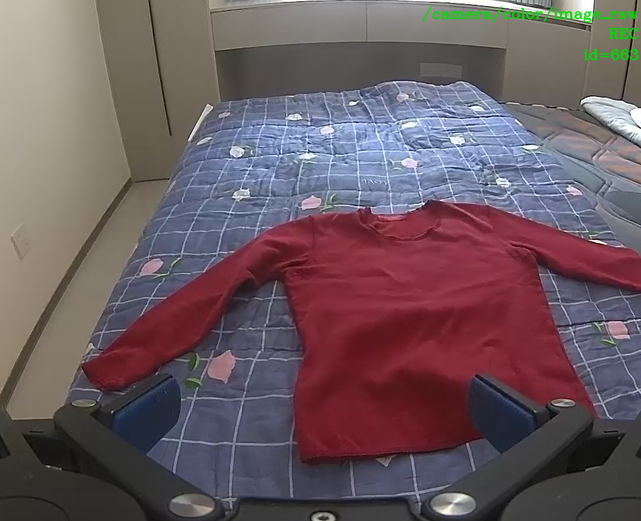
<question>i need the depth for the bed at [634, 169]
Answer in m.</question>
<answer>1.095</answer>
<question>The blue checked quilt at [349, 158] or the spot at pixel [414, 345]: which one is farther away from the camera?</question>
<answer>blue checked quilt at [349, 158]</answer>
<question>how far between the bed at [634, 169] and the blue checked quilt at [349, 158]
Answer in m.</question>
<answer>0.890</answer>
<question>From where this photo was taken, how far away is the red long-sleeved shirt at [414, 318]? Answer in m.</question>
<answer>0.619</answer>
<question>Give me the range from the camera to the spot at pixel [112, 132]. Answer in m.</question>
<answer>1.924</answer>
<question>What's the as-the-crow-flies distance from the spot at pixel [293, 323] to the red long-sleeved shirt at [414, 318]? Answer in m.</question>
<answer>0.175</answer>
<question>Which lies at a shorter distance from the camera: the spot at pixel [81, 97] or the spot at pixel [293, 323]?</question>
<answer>spot at pixel [293, 323]</answer>
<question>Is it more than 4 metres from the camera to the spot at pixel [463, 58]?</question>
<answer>no</answer>
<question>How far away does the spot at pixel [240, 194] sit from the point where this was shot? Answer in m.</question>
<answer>0.963</answer>
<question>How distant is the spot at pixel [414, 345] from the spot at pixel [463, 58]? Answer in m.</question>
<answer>2.229</answer>
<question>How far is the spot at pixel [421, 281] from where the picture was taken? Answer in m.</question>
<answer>0.689</answer>
